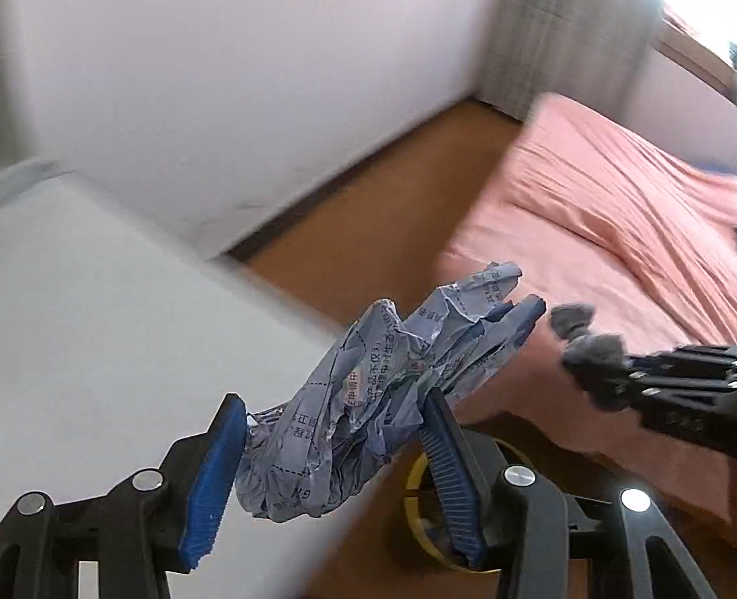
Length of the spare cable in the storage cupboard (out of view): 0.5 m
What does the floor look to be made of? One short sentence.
It looks like brown wood or a wood-look laminate.

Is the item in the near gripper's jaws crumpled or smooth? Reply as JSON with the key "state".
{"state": "crumpled"}

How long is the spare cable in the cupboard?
0.5 m

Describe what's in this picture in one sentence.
A black gripper with blue pads holds a crumpled printed wrapper beside a white tabletop, with a pink-covered bed, a second gripper and a round yellow-rimmed bin in the background.

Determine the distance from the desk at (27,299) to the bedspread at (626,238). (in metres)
Estimated: 1.120m.

